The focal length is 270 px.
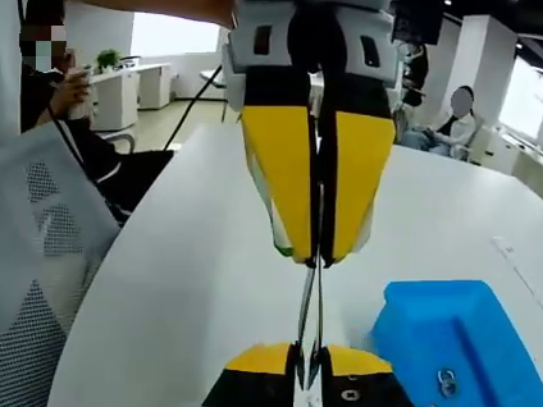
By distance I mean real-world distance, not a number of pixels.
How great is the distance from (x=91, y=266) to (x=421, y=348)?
361mm

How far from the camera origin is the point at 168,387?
0.156 meters

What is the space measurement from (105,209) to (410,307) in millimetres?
349

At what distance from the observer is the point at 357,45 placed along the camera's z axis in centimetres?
10.1

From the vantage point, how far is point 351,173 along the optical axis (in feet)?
0.282

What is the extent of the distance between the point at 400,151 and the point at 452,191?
21.6 cm

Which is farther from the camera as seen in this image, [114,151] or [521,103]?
[521,103]

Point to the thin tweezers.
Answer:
(310,300)

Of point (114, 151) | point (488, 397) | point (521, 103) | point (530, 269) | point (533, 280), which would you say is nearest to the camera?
point (488, 397)

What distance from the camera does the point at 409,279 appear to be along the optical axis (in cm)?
27.2

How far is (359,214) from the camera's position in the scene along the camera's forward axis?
84mm

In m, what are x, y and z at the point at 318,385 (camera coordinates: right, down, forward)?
(0.031, 0.136, 0.168)

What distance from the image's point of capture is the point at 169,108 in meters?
3.939

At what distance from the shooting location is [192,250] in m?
0.288

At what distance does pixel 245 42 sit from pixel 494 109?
15.383 feet

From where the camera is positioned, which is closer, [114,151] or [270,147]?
[270,147]

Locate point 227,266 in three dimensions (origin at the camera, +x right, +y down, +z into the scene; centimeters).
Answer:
(-4.6, 6.4, 27.2)

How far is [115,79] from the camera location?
2.620 m
